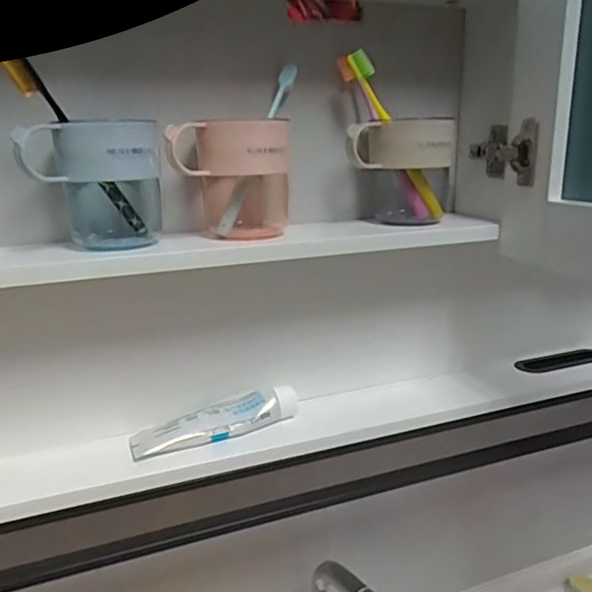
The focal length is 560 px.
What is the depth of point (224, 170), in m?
0.47
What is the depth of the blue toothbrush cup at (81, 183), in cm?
47.4
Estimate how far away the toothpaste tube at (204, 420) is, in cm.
55.1
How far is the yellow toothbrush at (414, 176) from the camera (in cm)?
55.4
